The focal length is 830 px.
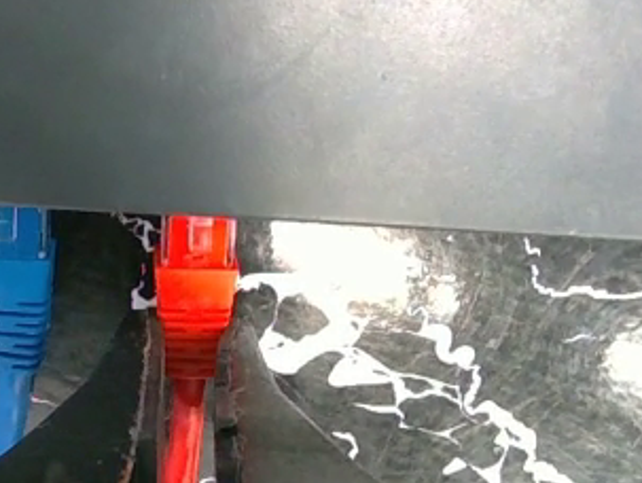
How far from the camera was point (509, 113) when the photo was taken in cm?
12.1

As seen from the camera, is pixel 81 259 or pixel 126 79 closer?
pixel 126 79

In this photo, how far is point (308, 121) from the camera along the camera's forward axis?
4.55 inches

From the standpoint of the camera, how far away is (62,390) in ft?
0.50

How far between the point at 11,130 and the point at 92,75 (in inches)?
0.53

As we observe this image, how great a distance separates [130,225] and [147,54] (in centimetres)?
4.4

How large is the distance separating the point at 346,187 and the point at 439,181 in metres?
0.01

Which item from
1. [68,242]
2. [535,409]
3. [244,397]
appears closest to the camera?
[244,397]

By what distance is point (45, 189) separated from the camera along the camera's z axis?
0.11 metres

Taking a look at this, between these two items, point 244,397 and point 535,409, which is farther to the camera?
point 535,409

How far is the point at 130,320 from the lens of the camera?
0.451 feet

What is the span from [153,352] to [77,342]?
1.27 inches

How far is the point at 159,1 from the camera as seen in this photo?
0.10 metres

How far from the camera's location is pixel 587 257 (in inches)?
6.48

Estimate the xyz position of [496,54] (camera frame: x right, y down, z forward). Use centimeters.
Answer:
(2.4, -2.6, 11.7)

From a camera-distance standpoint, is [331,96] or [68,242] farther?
[68,242]

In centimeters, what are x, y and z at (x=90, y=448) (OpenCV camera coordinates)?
(-2.4, 2.2, 8.4)

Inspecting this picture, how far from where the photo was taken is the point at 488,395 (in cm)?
17.3

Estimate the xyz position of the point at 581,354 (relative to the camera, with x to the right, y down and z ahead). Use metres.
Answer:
(0.051, 0.023, 0.174)

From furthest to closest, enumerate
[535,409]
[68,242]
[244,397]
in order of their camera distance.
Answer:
[535,409]
[68,242]
[244,397]

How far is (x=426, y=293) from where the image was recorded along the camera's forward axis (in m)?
0.16

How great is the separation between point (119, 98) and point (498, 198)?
0.189ft
